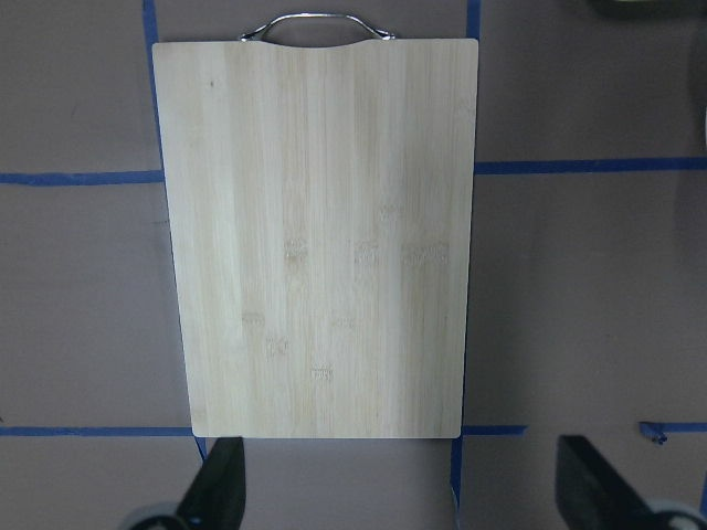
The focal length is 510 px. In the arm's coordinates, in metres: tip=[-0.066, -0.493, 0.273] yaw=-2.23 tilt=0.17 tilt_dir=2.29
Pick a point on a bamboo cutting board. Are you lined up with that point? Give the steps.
Bamboo cutting board: pixel (317, 162)
Spot straight below the gripper: (381, 252)
Gap right in the picture: about -0.049 m
Gap up in the picture: about 0.072 m
Picture right, in the arm's axes = (cos(yaw), sin(yaw)) = (cos(-2.23), sin(-2.23)) = (-0.612, -0.790)
Picture up, in the arm's axes = (-sin(yaw), cos(yaw)) = (0.790, -0.612)
Move = gap right * picture right + gap up * picture up = -0.049 * (-0.612, -0.790) + 0.072 * (0.790, -0.612) = (0.087, -0.005) m
Target = tip + move = (-0.066, -0.493) + (0.087, -0.005) = (0.021, -0.498) m
Length of the move = sqrt(0.087^2 + (-0.005)^2) = 0.087 m
Lined up (within 0.02 m)? 0.087 >= 0.02, so no
